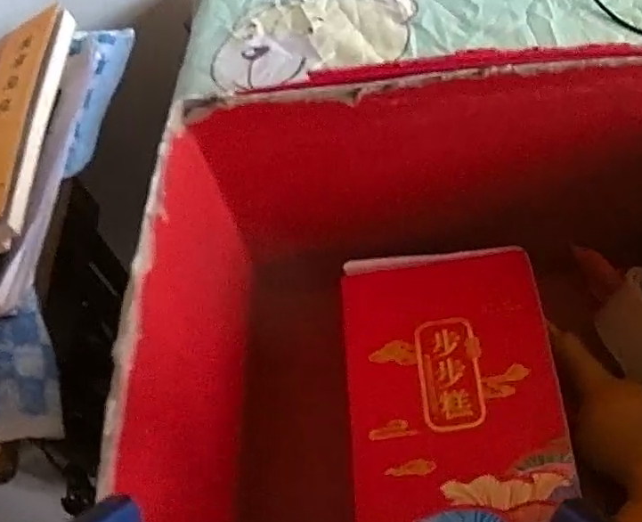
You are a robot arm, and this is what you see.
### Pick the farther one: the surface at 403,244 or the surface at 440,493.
the surface at 403,244

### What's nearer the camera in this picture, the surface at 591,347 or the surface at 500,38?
the surface at 591,347

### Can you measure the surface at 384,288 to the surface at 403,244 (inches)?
1.4 inches

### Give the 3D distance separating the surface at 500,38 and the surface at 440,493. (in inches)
13.0 inches

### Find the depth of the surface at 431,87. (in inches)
9.0 inches

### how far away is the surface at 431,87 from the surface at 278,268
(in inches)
4.9 inches

